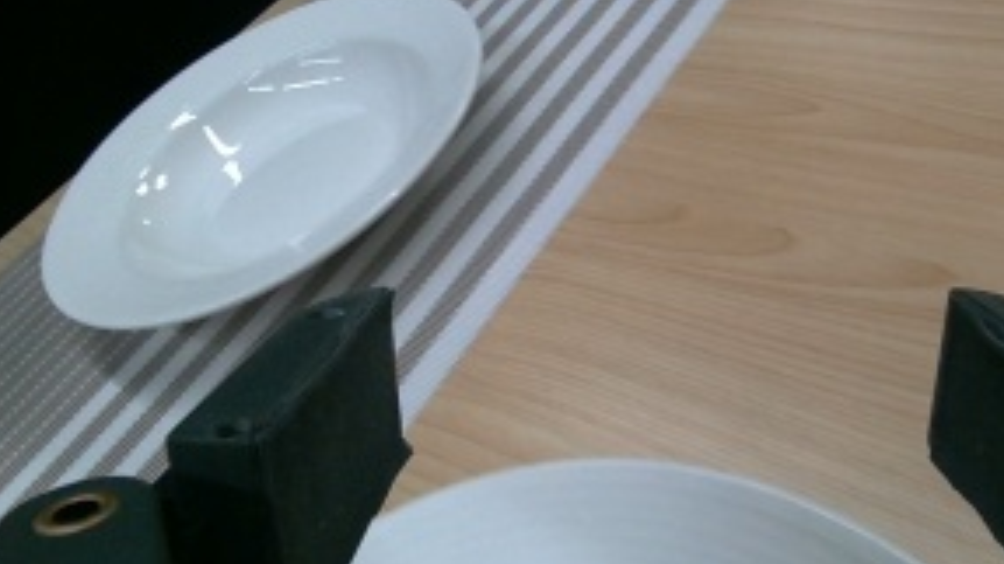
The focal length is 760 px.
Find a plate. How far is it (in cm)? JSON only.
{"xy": [281, 138], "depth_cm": 38.2}
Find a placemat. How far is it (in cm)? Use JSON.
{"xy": [50, 404], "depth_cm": 31.7}
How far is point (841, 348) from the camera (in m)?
0.218
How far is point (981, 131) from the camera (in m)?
0.252
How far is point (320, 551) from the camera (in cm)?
7.5
